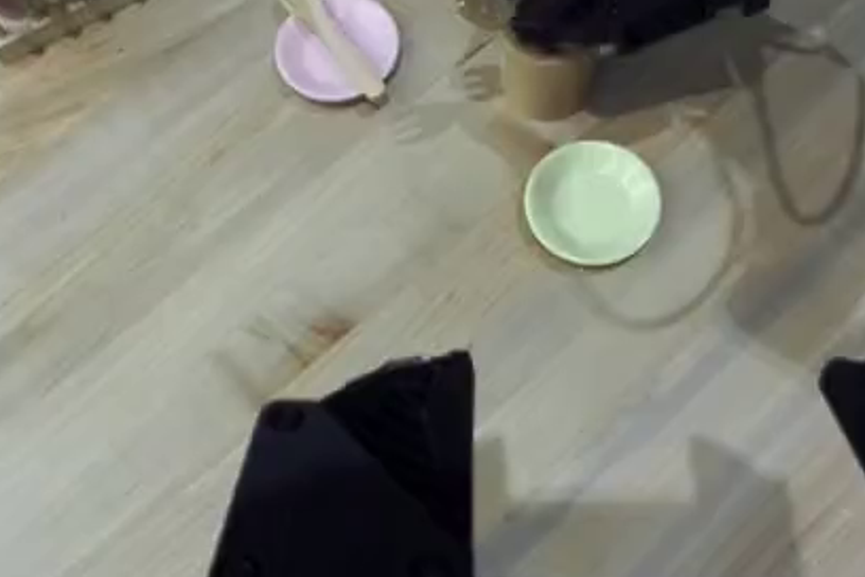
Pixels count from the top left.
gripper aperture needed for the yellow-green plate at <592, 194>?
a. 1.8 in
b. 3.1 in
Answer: b.
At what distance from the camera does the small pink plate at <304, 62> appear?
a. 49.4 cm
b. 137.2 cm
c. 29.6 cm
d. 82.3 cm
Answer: a.
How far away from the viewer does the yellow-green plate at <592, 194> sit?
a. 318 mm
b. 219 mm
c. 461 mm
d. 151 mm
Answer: c.
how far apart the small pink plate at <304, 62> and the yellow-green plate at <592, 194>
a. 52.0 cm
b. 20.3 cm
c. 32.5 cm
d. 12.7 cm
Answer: b.
